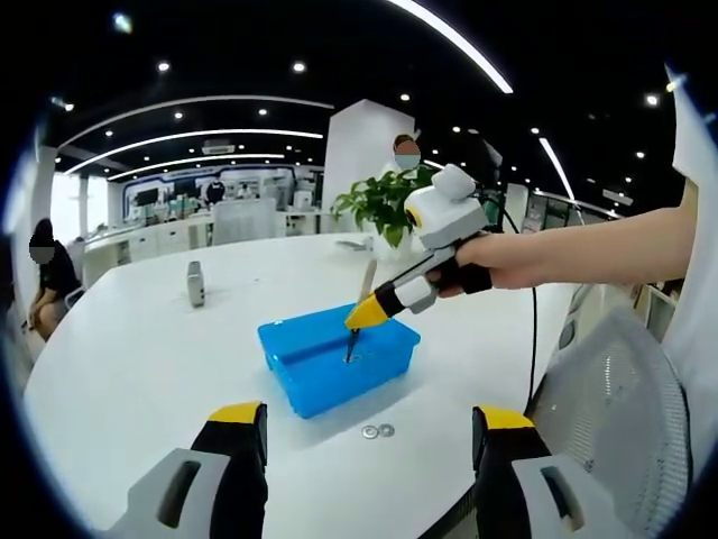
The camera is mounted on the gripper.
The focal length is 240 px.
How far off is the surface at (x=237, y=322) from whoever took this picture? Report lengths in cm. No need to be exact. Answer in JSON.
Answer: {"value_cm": 36}
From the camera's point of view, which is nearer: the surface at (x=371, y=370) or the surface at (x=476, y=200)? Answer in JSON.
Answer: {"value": "surface at (x=476, y=200)"}
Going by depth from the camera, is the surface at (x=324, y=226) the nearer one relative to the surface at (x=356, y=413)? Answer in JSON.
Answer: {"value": false}
